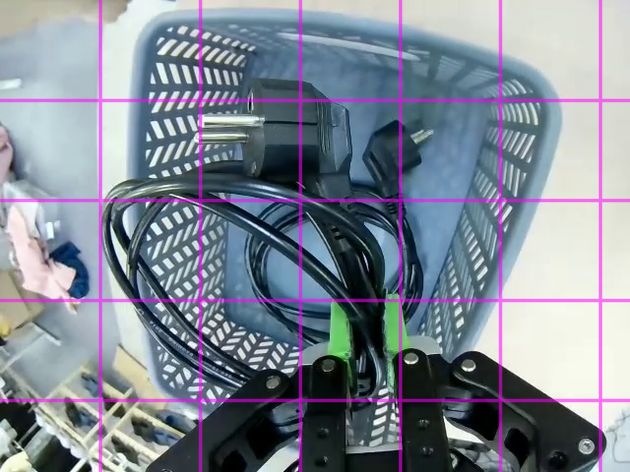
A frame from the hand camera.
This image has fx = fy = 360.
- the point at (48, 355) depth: 2.789 m
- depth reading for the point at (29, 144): 1.716 m
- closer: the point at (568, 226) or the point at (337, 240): the point at (337, 240)
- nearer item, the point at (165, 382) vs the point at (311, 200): the point at (311, 200)
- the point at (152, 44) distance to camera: 0.167 m
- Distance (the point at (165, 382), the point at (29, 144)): 2.365 m
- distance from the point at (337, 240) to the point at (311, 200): 0.022 m
